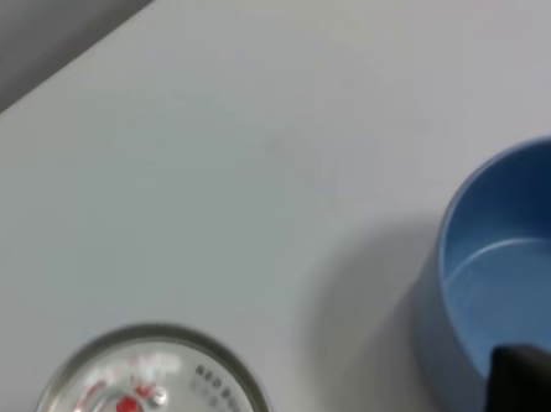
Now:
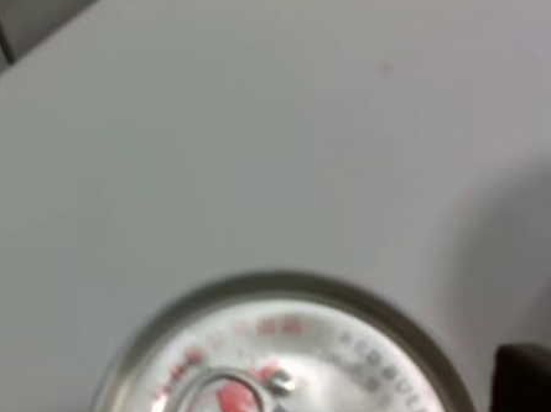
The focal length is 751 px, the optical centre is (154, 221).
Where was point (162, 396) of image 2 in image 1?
[80, 407]
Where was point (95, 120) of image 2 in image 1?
[48, 182]
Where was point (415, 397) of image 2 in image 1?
[239, 410]
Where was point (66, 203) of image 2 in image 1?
[21, 250]
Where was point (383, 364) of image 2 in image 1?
[221, 388]
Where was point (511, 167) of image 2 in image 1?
[368, 234]
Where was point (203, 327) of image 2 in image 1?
[109, 362]
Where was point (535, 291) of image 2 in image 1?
[376, 331]
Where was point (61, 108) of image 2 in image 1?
[20, 170]
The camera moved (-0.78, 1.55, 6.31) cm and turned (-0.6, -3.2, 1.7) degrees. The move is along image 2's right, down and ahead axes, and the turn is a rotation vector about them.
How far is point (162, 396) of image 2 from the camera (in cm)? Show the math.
Same point in image 1: (80, 407)
Lens distortion: small
Without the rotation = (80, 407) rotated by (0.6, 3.2, -1.7) degrees = (128, 399)
Shift in x = 128 - 162 = -34 px
Pixels from centre = 128 - 154 = -26 px
Depth = (focal length * move right - pixels from centre * move ahead) / shift = (751 * (-0.78) - (-26) * 6.31) / (-34) = (-585.78 - (-164.06)) / (-34) = -421.72 / (-34) = 12.4 cm
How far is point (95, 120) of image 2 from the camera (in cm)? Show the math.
Same point in image 1: (48, 182)
Lens distortion: small
Without the rotation = (48, 182) rotated by (0.6, 3.2, -1.7) degrees = (89, 177)
Shift in y = 177 - 120 = 57 px
Pixels from centre = 177 - 221 = -44 px
Depth = (focal length * move down - pixels from centre * move ahead) / shift = (751 * 1.55 - (-44) * 6.31) / 57 = (1164.05 - (-277.64)) / 57 = 1441.69 / 57 = 25.3 cm
